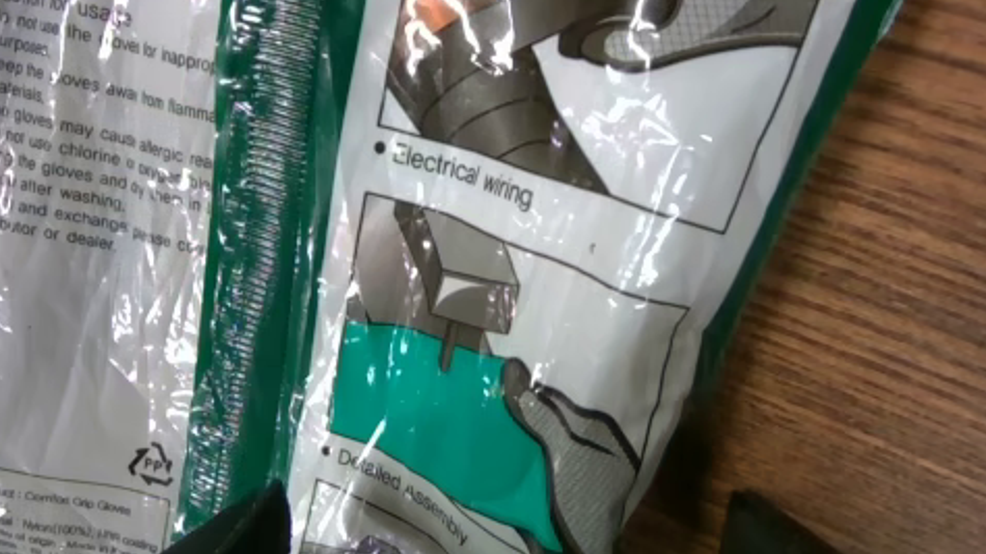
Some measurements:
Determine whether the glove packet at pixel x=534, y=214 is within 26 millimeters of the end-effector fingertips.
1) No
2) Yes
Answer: 1
